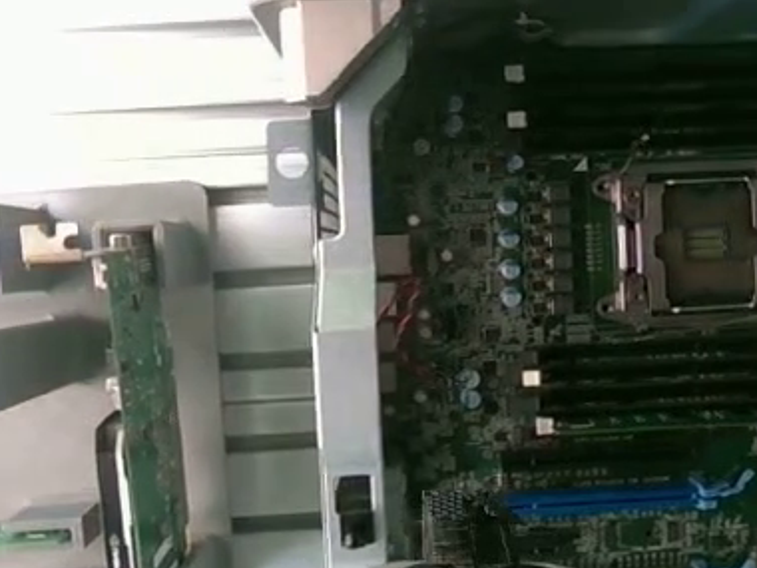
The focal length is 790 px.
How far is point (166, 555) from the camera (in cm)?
32.5
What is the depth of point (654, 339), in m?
0.360
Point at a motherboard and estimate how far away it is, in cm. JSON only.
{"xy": [692, 291], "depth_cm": 36.1}
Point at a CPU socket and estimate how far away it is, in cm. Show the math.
Position in the image: (704, 228)
Opposite edges: (700, 162), (705, 323)
Span in pixels = sqrt((705 - 700)^2 + (323 - 162)^2) = 161 px
Actual span: about 7.4 cm
Depth = focal length * actual span / span in pixels = 790 * 7.4 / 161 = 36.3 cm
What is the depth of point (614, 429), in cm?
35.0
